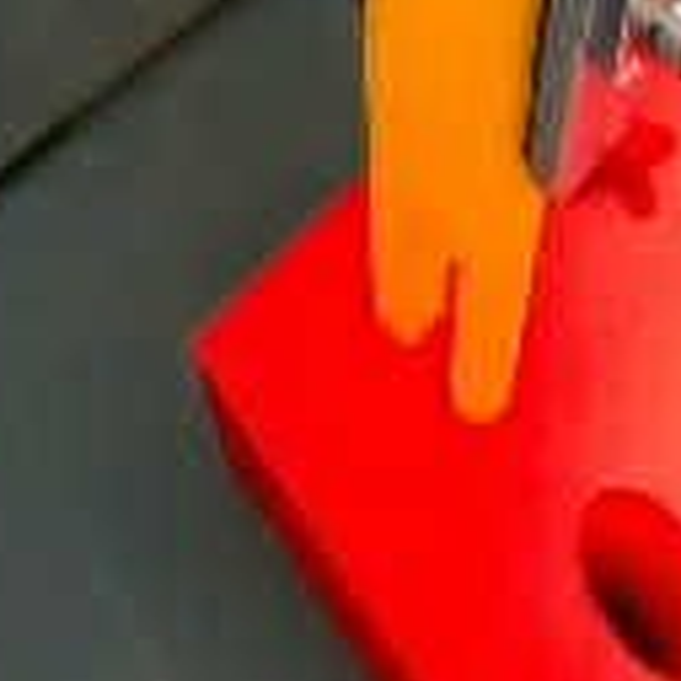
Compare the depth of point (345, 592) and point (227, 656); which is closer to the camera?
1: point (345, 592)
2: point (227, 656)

1

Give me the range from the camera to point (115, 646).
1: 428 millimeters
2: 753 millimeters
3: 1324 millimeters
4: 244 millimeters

4

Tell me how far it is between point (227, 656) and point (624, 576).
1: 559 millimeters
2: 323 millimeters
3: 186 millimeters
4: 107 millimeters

4

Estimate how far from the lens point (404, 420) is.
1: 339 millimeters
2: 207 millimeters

2

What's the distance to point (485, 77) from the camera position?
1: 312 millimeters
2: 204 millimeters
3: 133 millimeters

3

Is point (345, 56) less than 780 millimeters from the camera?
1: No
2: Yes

2

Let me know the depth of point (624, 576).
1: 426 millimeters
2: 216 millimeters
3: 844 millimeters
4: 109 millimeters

2

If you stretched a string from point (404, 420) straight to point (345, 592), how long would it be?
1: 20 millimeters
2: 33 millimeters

2

